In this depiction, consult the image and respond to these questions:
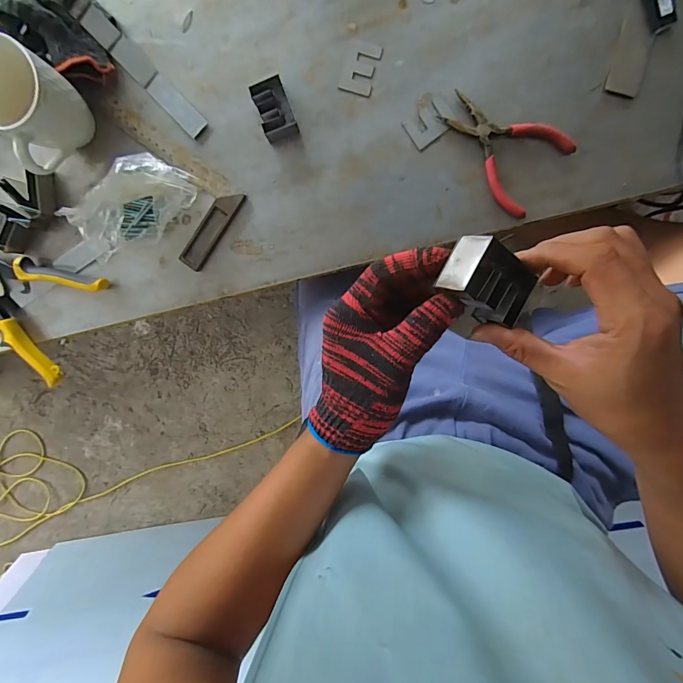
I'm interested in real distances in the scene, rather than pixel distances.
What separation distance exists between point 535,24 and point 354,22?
0.200 m

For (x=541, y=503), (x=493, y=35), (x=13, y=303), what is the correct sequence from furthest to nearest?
1. (x=13, y=303)
2. (x=493, y=35)
3. (x=541, y=503)

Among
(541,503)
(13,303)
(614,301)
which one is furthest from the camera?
(13,303)

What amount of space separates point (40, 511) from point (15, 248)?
1.346 metres

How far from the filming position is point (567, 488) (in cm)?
38.1

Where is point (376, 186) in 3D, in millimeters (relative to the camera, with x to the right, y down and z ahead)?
(42, -185, 470)

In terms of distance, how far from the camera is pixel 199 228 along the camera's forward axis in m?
0.479

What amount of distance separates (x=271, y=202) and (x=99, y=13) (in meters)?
0.276

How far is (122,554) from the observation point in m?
1.308

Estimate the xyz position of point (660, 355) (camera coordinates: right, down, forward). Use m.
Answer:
(0.170, 0.007, 0.209)

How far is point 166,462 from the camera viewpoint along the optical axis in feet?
4.476

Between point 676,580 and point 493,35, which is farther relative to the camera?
point 493,35

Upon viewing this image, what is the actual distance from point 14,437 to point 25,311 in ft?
3.865

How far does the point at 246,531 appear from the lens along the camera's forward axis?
0.305m

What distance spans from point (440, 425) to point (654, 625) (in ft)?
0.717

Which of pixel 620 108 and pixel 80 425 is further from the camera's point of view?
pixel 80 425

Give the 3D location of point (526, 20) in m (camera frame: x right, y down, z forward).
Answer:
(0.203, -0.352, 0.430)

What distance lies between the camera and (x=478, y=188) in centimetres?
45.9

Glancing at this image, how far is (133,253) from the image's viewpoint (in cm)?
49.2

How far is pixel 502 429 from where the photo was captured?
423 mm

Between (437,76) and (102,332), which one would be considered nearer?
(437,76)

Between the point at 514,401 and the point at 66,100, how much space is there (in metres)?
0.576

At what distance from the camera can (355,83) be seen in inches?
17.67
